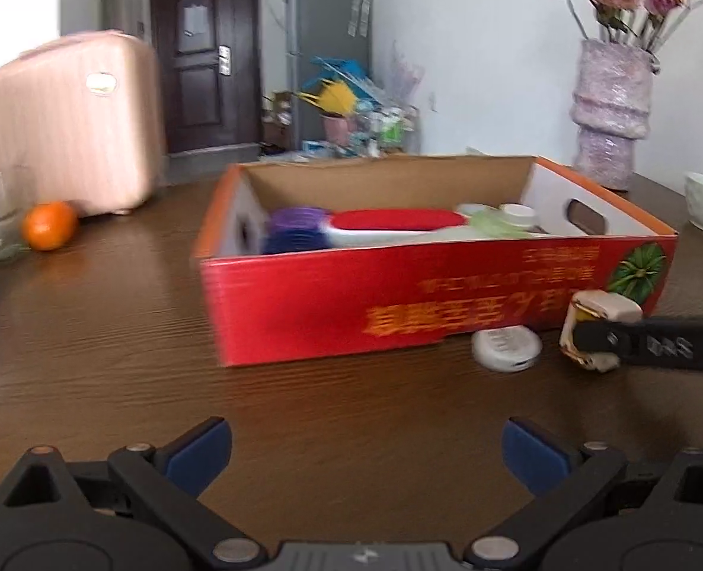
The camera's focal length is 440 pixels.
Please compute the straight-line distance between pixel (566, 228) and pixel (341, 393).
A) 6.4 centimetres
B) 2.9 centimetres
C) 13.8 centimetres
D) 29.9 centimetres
D) 29.9 centimetres
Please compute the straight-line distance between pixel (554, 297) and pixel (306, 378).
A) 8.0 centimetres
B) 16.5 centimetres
B) 16.5 centimetres
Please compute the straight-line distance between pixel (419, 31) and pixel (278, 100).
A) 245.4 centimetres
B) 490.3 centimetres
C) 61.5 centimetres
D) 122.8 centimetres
A) 245.4 centimetres
